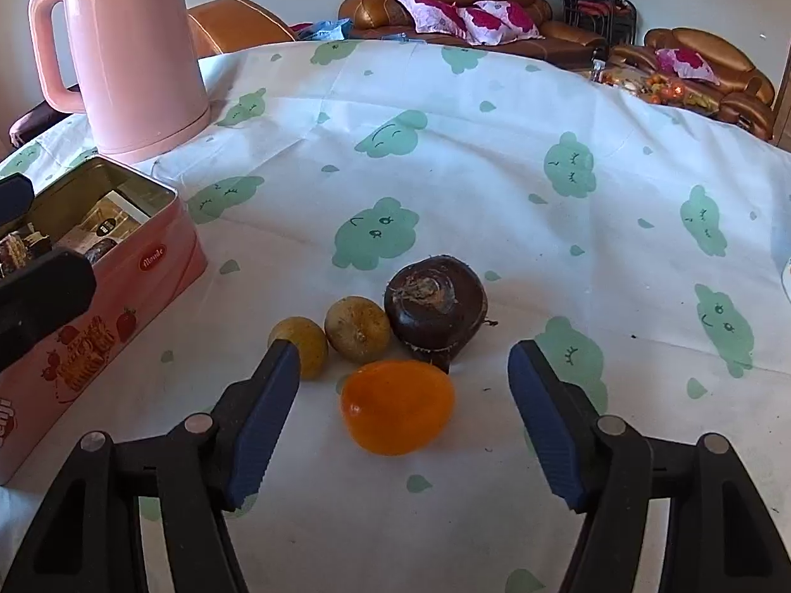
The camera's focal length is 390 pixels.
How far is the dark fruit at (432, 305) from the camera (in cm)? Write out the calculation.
Actual span ≈ 4.1 cm
Edges: (405, 344), (464, 263)
Span in pixels = √((464 - 405)² + (344 - 263)²) = 100 px
Distance from the camera = focal length · actual span / span in pixels = 390 · 4.1 / 100 = 16.0 cm
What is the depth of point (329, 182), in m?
0.27
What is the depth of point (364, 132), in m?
0.32
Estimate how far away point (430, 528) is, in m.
0.11
